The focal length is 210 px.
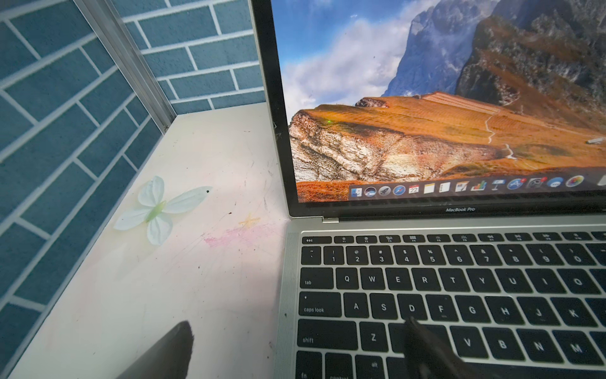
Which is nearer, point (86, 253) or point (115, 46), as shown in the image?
point (86, 253)

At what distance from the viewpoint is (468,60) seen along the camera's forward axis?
117 millimetres

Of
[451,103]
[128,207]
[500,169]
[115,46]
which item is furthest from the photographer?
[115,46]

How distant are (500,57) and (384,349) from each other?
16.9 centimetres

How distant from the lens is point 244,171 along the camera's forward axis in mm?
277

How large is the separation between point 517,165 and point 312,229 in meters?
0.155

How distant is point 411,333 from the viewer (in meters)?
0.084

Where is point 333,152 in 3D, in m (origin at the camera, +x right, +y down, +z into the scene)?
(0.028, -0.035, 0.157)

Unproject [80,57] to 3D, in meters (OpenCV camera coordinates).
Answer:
(-0.303, -0.193, 0.299)

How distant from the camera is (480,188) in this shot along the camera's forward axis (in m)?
0.164

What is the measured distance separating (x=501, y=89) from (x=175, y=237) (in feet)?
0.935

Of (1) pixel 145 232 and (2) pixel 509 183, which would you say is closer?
(2) pixel 509 183

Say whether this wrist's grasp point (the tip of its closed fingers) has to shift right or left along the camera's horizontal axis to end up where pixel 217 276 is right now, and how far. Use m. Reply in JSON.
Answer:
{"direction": "left", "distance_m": 0.070}

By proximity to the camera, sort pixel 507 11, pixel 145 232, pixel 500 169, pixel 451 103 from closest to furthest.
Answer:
pixel 507 11
pixel 451 103
pixel 500 169
pixel 145 232

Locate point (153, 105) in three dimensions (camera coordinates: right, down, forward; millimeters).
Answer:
(-268, -171, 399)

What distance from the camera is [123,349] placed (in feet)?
0.544

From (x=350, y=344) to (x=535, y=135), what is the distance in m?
0.173

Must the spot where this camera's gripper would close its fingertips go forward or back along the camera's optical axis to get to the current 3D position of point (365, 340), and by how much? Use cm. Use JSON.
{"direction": "forward", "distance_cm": 4.2}

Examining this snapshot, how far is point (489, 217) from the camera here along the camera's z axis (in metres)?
0.177

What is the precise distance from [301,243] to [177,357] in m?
0.120

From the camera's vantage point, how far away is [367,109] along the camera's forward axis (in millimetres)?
137

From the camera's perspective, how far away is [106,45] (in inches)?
12.97

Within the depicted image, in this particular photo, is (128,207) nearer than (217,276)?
No

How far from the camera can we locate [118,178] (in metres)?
0.343

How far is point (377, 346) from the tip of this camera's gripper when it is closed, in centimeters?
7.3

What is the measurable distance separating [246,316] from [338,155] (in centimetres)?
13.5

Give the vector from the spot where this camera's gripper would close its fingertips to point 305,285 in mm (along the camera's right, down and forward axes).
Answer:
(8, 9, 69)
